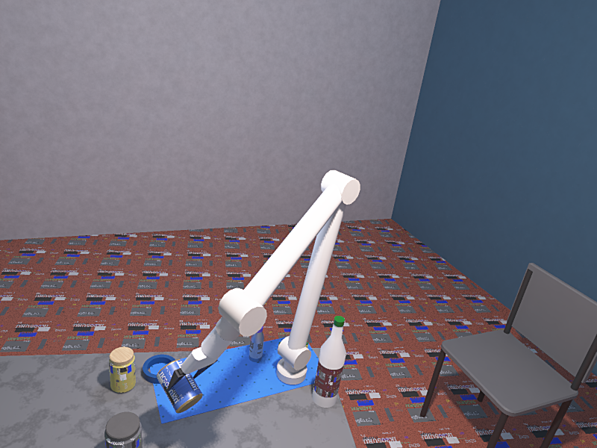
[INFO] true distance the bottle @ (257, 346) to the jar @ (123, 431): 1.6 ft
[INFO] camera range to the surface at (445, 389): 7.9 ft
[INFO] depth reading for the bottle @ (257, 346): 4.7 ft
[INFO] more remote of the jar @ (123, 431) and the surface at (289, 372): The surface at (289, 372)
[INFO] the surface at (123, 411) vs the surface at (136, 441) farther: The surface at (123, 411)
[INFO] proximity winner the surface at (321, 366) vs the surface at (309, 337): The surface at (321, 366)
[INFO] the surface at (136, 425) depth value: 3.5 ft
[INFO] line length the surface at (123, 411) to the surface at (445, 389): 5.9 ft
